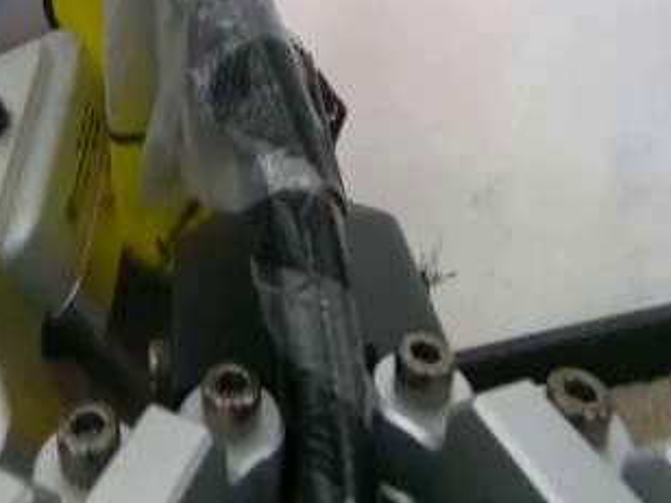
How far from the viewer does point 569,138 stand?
522 mm

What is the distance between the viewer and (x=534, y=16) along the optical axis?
0.474 meters

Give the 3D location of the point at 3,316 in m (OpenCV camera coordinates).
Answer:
(-0.054, 0.008, 0.108)

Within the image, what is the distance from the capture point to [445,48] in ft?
1.533

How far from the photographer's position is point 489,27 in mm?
470

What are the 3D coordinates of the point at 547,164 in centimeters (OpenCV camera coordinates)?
(14.2, -4.6, 52.6)

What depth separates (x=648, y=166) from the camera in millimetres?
549

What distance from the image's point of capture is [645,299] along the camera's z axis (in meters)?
0.606

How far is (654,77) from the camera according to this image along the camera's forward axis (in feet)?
1.698

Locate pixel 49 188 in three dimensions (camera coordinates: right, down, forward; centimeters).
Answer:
(-5.1, -0.8, 11.8)

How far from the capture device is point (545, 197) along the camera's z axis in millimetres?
538

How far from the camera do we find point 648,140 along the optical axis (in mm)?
539
